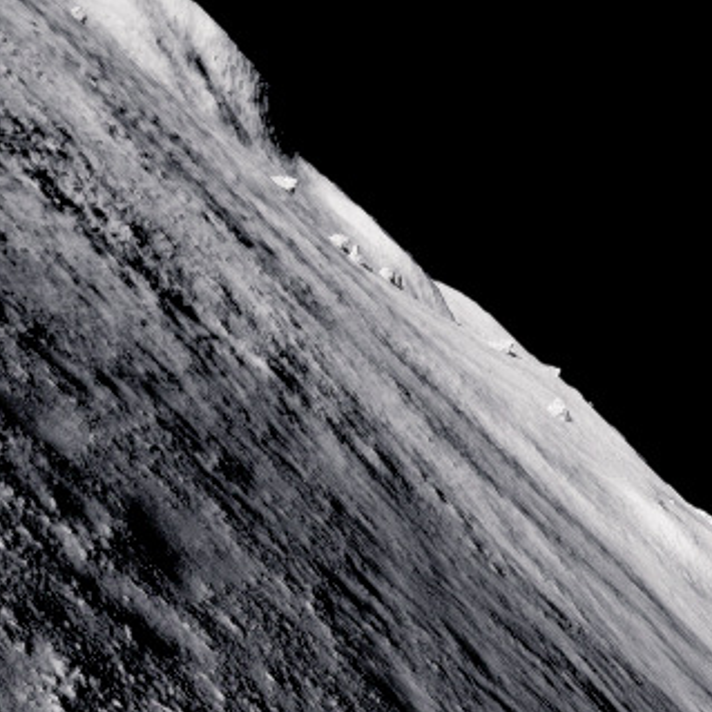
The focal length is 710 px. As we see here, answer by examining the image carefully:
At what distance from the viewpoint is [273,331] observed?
25449 mm

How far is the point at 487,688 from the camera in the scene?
8.71m

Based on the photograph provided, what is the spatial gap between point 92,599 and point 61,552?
0.44m

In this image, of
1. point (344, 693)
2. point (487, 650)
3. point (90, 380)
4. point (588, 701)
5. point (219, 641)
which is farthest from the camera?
point (588, 701)

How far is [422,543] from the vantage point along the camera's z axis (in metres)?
14.9

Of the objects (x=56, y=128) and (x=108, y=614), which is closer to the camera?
(x=108, y=614)

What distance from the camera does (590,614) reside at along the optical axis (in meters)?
23.9

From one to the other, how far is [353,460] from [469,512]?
7884 millimetres

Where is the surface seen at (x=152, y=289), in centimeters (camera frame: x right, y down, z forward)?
(-459, -139, 1813)

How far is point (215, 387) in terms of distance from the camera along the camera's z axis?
1395 centimetres

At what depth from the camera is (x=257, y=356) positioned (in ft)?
66.9

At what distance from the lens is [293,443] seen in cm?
1451

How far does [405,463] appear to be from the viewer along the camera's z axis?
22852 millimetres

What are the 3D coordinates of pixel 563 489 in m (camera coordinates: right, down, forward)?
(18.00, 11.64, 58.60)

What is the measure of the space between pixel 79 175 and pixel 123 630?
21657 mm

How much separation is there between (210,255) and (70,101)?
40.7ft

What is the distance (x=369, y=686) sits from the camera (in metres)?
6.09

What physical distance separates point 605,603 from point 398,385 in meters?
16.0

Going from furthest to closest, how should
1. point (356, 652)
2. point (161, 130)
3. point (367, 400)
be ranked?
point (161, 130) → point (367, 400) → point (356, 652)

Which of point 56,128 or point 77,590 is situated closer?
point 77,590

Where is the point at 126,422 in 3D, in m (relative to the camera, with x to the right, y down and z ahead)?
(-2.45, 0.81, 8.29)

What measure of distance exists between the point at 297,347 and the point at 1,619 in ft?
74.5

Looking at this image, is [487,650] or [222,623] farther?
[487,650]
